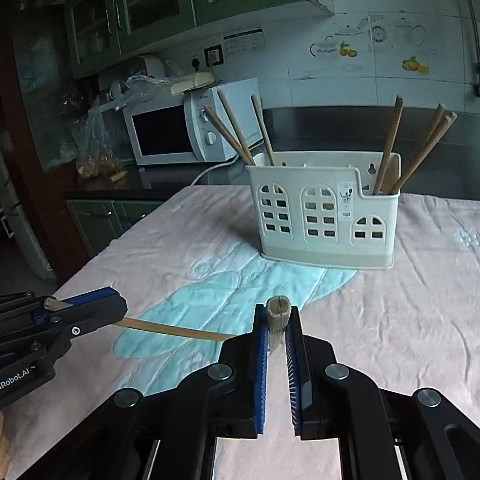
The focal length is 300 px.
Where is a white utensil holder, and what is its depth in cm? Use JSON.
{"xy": [317, 212], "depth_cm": 37.3}
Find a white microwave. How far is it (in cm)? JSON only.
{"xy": [169, 128], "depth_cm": 93.7}
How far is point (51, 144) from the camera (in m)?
1.071
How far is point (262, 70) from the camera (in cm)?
105.5
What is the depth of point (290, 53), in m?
0.979
